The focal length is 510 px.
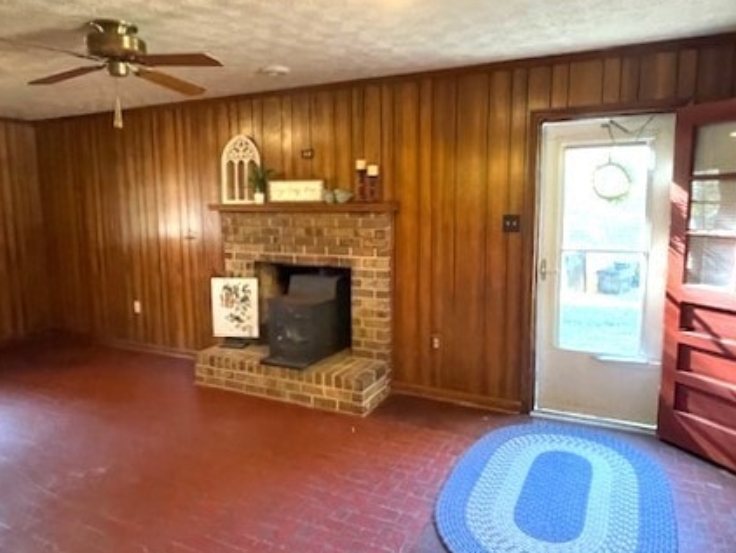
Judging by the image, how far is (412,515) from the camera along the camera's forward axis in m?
2.49

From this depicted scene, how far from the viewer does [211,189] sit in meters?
4.72

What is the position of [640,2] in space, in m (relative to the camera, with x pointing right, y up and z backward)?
(1.29, 1.30, -2.36)

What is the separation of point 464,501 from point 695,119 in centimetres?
244

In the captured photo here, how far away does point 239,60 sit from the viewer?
327 cm

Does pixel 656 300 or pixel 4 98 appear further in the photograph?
pixel 4 98

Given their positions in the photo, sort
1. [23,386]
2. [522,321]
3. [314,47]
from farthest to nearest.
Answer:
[23,386] > [522,321] > [314,47]

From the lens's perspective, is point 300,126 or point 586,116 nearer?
point 586,116

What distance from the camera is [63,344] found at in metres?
5.58

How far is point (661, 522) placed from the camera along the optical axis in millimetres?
2380

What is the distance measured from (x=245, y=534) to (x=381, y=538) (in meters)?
0.62

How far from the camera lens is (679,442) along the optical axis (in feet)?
10.1

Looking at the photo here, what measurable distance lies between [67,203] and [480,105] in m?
4.63

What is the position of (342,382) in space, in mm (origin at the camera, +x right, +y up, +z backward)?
(-178, -759, -3660)

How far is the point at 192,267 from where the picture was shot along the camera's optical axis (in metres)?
4.97

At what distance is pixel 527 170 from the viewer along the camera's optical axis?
343 cm

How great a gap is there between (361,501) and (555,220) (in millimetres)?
2232

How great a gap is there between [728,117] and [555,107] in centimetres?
96

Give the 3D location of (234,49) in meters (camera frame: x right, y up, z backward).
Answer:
(-0.81, 1.38, -3.05)

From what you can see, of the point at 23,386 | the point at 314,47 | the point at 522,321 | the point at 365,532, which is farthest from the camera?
the point at 23,386

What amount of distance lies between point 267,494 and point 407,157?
245 cm

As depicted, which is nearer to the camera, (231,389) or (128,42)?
(128,42)

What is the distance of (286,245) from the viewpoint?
4.23 metres
